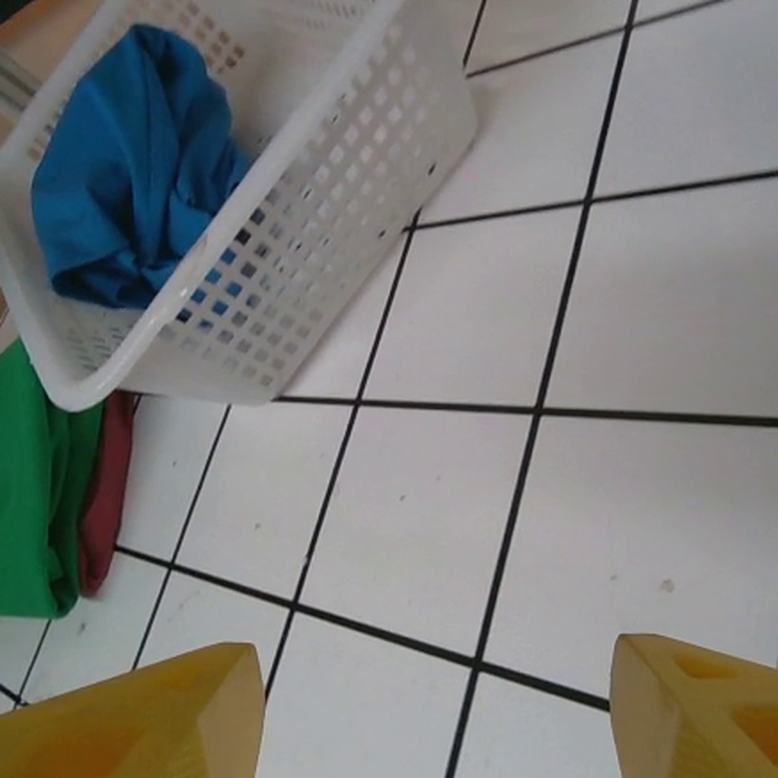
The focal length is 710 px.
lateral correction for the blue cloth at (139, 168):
left
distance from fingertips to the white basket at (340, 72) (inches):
9.5
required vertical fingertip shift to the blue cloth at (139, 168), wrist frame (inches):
up by 0.8
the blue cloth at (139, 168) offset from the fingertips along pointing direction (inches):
13.9
